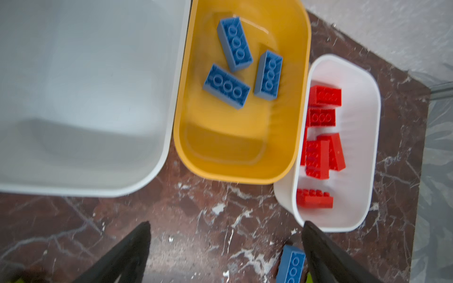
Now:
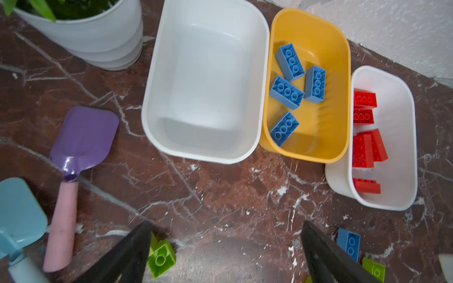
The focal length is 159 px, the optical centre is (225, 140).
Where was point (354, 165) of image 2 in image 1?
[307, 176]
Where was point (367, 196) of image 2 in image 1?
[318, 212]
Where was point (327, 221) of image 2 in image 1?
[272, 238]
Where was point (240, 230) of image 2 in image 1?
[159, 261]
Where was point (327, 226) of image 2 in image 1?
[271, 243]
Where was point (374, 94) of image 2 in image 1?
[339, 90]
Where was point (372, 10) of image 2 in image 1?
out of view
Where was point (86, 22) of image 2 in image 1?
out of view
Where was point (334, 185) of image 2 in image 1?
[281, 200]
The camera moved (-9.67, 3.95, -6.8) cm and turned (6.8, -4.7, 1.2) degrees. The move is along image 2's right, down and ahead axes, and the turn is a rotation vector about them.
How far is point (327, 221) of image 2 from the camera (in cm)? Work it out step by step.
Same point in image 1: (272, 238)
Lens distortion: small, but non-square pixels can throw off triangulation
Estimated depth ≈ 32.0 cm
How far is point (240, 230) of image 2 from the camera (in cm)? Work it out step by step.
Same point in image 1: (159, 261)
Lens distortion: small, but non-square pixels can throw off triangulation
Estimated depth ≈ 27.6 cm
